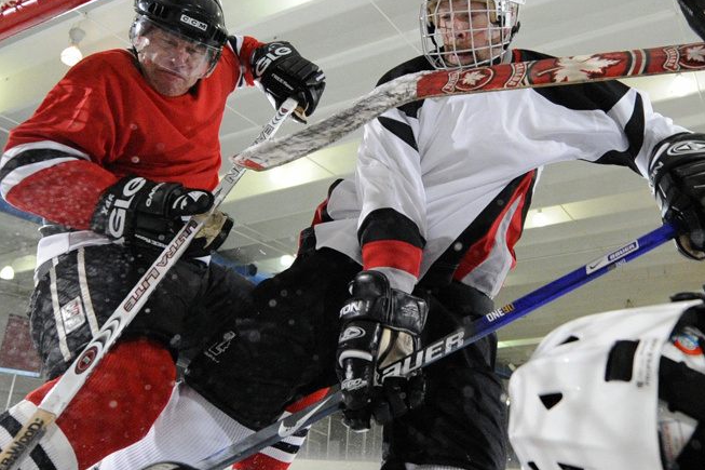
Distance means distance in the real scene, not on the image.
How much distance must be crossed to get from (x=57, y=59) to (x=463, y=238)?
4480mm

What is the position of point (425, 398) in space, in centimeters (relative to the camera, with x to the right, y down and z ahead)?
(14, 29, 134)

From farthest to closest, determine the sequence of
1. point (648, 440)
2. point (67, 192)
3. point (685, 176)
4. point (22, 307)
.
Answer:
point (22, 307)
point (67, 192)
point (685, 176)
point (648, 440)

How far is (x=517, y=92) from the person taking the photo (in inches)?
59.6

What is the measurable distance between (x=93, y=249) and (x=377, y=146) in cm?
58

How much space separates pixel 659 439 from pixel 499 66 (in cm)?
85

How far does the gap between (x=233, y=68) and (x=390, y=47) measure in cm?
293

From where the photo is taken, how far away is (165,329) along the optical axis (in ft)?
4.69

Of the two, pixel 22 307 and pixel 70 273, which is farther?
pixel 22 307

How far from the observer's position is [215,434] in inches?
57.7

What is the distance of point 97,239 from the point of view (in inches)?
60.0

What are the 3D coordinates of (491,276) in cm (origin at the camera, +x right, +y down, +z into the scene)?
(30, 8, 155)

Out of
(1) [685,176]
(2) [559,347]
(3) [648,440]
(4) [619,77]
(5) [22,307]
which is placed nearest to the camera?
(3) [648,440]

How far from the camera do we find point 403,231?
1.38 metres

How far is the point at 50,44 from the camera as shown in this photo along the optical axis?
502 centimetres

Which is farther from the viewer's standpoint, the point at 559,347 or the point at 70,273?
the point at 70,273

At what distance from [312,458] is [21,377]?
9.95ft

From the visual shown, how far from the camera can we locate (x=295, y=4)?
423cm

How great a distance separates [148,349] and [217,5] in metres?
0.77

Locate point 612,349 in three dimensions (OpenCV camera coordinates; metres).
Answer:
(0.20, 0.09, 0.55)

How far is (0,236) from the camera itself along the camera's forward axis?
7571 mm

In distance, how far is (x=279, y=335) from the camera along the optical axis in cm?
145
